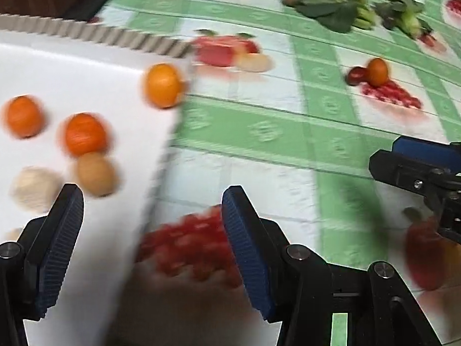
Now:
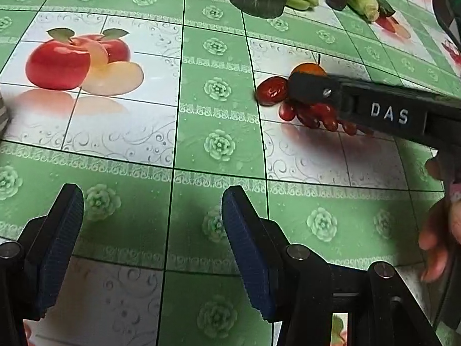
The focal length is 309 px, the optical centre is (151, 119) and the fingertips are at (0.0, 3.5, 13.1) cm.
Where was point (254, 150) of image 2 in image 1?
[350, 109]
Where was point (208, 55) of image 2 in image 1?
[311, 54]
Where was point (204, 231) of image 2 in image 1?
[332, 150]
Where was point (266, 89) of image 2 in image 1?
[352, 74]
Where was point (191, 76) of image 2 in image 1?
[303, 65]
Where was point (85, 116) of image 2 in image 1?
[243, 83]
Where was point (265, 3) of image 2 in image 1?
[339, 22]
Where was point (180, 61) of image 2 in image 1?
[294, 56]
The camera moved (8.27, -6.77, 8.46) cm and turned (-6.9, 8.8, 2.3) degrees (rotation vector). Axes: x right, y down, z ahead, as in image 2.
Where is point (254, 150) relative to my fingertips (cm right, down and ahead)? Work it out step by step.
Match in image 1: (350, 109)
Lens distortion: large, but it has little effect on this depth
Without the rotation = (350, 109) rotated by (6.9, -8.8, -2.3) degrees = (289, 67)
Disparity in y = 67 - 150 = -83 px
Pixels from centre = 67 - 119 = -52 px
Depth = (focal length * move down - pixels from centre * move ahead) / disparity = (309 * (-6.77) - (-52) * 8.46) / (-83) = (-2091.93 - (-439.92)) / (-83) = -1652.01 / (-83) = 19.9 cm
Right of the camera ≈ 6.9 cm
Down from the camera ≈ 2.1 cm
From the fingertips = (right, down, depth) - fingertips = (6.9, 2.1, 19.9) - (0.0, 3.5, 13.1) = (6.9, -1.4, 6.8) cm
Is that point where the fingertips would close? no
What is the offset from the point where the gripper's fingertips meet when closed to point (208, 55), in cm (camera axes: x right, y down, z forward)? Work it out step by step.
Match in image 1: (311, 54)
Lens distortion: too large to triangulate
Depth ≈ 24.1 cm
Right of the camera ≈ 4.6 cm
Down from the camera ≈ -5.1 cm
From the fingertips = (right, down, depth) - fingertips = (4.6, -5.1, 24.1) - (0.0, 3.5, 13.1) = (4.6, -8.6, 11.0) cm
Is that point where the fingertips would close? no
